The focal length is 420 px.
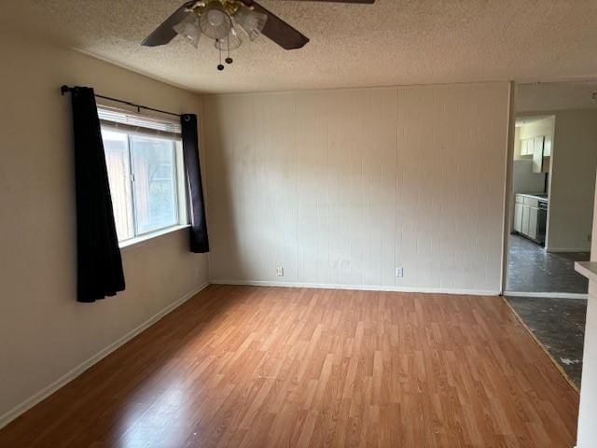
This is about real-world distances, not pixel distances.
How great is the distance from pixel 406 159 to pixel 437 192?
52 cm

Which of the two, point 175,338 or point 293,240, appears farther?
point 293,240

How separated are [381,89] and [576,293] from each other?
10.4ft

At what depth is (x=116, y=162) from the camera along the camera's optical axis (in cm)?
365

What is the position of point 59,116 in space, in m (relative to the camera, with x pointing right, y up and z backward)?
(-1.66, 0.75, -2.91)

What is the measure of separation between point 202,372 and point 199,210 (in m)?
2.12

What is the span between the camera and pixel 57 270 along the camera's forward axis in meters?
2.91

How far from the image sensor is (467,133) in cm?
461

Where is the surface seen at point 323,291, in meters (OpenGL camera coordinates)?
(0.30, -0.82, -5.07)

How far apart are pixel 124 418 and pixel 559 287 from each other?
15.6 ft

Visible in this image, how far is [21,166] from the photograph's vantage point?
8.57ft

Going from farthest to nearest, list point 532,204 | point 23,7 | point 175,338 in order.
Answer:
point 532,204
point 175,338
point 23,7

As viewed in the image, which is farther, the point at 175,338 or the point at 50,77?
the point at 175,338

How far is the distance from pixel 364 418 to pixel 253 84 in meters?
3.45

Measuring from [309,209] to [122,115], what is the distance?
235cm

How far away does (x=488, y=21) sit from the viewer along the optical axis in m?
2.51

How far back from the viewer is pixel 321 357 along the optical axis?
131 inches

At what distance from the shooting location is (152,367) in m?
3.22

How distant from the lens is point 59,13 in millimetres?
2322

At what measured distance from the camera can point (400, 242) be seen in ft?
16.1

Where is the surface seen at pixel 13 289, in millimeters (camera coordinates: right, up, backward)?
(-1748, -403, -2568)

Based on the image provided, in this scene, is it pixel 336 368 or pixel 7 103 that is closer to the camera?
pixel 7 103

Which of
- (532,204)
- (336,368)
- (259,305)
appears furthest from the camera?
(532,204)
